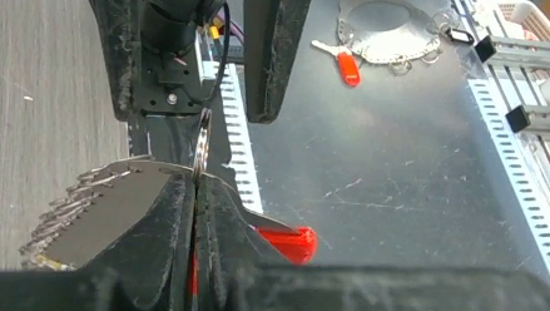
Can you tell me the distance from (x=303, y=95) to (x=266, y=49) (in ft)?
1.67

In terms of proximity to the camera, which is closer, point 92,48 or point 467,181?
point 92,48

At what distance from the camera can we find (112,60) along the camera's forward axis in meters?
0.12

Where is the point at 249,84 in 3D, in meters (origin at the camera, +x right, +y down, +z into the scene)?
(-0.007, -0.018, 0.139)

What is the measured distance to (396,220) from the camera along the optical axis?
1.987 feet

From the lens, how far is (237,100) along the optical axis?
0.59 meters

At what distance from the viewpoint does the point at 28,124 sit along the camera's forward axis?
0.48 m

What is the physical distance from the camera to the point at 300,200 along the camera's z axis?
1.864 feet

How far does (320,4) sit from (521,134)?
1.023 feet

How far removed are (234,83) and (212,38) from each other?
5.8 centimetres

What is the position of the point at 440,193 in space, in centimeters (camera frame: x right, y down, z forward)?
(18.4, 4.2, 64.8)

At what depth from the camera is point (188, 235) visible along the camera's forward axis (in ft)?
0.33

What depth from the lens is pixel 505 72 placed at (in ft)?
2.62

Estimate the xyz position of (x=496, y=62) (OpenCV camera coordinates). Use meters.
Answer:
(0.304, -0.131, 0.791)

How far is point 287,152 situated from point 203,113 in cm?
10.2

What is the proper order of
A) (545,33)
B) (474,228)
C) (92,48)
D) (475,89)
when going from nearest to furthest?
1. (92,48)
2. (474,228)
3. (475,89)
4. (545,33)

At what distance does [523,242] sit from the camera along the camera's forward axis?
0.66 metres

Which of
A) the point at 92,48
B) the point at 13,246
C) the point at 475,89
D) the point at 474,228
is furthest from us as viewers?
the point at 475,89

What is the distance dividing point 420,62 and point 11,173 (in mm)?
530

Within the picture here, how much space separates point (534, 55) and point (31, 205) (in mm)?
702

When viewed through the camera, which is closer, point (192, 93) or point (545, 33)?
point (192, 93)

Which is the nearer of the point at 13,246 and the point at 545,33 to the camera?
the point at 13,246

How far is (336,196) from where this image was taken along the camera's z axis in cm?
58.9
